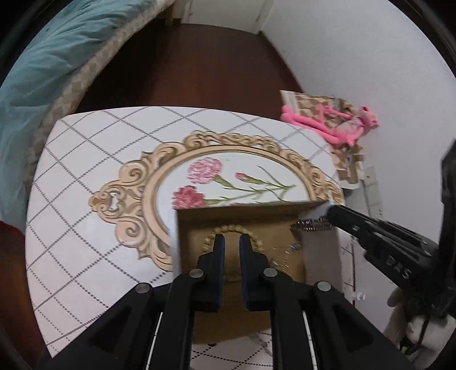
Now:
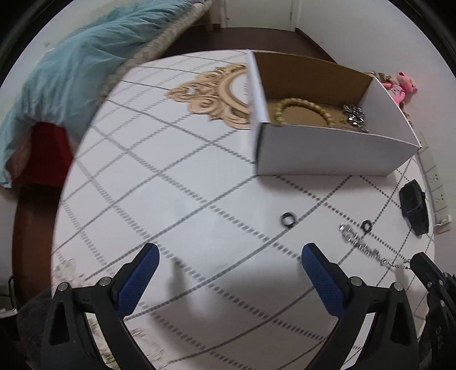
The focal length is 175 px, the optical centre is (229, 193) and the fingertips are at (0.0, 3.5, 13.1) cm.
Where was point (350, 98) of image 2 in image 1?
[292, 212]
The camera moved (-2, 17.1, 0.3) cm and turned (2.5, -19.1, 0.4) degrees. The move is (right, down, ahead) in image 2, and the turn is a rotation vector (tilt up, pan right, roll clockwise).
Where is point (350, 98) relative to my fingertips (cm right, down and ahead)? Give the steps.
Same point in image 1: (292, 212)
Lens distortion: too large to triangulate
Depth by eye ≈ 17.8 cm
Right of the camera ≈ 17.4 cm
Down from the camera ≈ -13.7 cm
From the fingertips = (right, down, depth) - fingertips = (17.4, -13.7, 17.8) - (0.0, 3.5, 13.1) = (17.4, -17.2, 4.7) cm
Between the fingers? no
